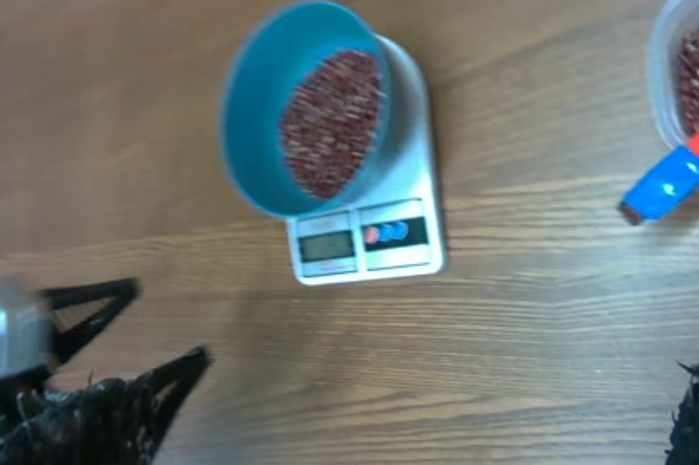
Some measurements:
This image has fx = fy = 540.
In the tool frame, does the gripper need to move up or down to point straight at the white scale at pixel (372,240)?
Down

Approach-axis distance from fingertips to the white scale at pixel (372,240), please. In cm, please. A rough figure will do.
35 centimetres

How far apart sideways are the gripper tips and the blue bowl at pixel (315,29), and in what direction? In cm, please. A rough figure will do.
Left: 9 centimetres

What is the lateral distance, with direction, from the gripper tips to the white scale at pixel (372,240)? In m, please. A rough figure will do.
Left: 0.04 metres

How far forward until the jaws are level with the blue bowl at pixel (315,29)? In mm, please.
392 millimetres

